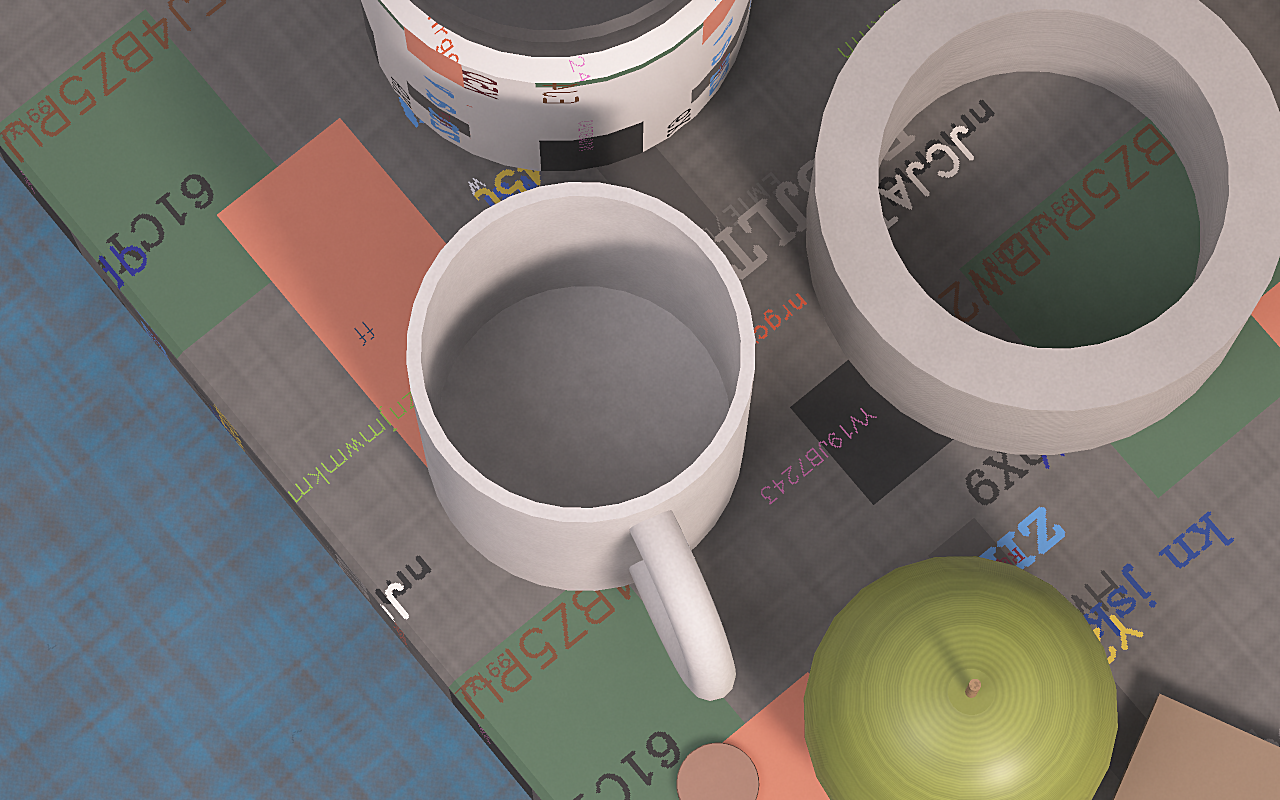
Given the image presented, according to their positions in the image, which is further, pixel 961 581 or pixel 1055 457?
pixel 1055 457

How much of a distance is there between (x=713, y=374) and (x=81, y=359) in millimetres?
770

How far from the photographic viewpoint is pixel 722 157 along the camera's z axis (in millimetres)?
998

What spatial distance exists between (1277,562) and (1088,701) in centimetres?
8.1

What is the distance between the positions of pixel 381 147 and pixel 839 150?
0.113 metres

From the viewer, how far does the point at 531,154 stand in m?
0.978

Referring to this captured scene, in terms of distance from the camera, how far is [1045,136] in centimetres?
100.0

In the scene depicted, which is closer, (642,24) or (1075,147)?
(642,24)

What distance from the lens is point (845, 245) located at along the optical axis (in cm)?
94.5

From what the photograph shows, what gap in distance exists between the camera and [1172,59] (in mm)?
955

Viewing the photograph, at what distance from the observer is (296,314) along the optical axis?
990 millimetres

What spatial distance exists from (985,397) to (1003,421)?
0.017 metres

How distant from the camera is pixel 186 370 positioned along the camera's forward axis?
3.247 ft

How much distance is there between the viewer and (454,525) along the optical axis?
0.980 m

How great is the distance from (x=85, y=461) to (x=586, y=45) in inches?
32.68

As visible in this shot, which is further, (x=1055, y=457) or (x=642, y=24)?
(x=1055, y=457)

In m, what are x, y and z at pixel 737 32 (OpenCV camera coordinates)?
(0.022, -0.082, 0.975)

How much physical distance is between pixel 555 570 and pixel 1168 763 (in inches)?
5.55

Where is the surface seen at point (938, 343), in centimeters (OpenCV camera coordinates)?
(6.4, -1.2, 94.0)

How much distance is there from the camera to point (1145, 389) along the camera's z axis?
36.94 inches

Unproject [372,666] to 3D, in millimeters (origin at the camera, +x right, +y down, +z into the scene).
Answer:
(-103, 103, 1692)
